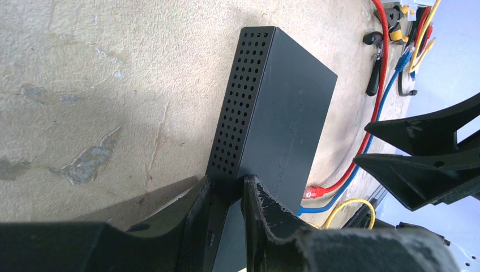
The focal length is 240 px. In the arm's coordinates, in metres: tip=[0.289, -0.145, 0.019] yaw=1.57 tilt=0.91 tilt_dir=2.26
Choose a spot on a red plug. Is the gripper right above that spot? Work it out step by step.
Red plug: at (314, 192)
Where the gripper would land: (230, 178)
Error right in the image: about 0.151 m
Error up in the image: about -0.082 m
Image right, in the arm's axes = (cos(yaw), sin(yaw)) = (cos(1.57), sin(1.57)) = (0.001, 1.000)
Image up, in the arm's axes = (-sin(yaw), cos(yaw)) = (-1.000, 0.001)
Move = error right * image right + error up * image up = 0.151 * (0.001, 1.000) + (-0.082) * (-1.000, 0.001) = (0.082, 0.151) m
Target = tip + move = (0.289, -0.145) + (0.082, 0.151) = (0.371, 0.006) m
Distance to move = sqrt(0.082^2 + 0.151^2) = 0.172 m
Lined up (within 0.02 m)? 0.172 >= 0.02, so no
